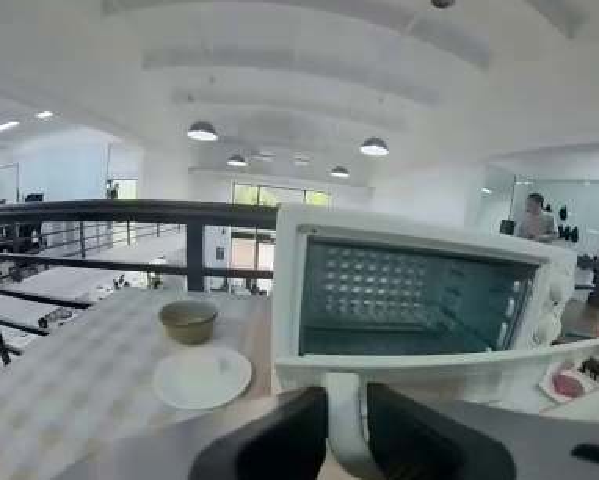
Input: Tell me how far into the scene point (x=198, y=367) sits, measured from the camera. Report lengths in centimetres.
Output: Roughly 35.1 centimetres.
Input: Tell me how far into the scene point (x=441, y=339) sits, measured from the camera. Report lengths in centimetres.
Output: Roughly 42.3 centimetres.
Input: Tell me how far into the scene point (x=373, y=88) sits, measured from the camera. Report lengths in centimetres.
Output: Roughly 393.7 centimetres.
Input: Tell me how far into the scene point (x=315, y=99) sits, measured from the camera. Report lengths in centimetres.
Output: Roughly 465.2 centimetres.
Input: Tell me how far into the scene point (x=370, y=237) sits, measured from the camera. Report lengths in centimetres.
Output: Roughly 21.1 centimetres.
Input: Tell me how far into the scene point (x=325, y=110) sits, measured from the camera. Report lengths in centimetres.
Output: Roughly 485.9 centimetres.
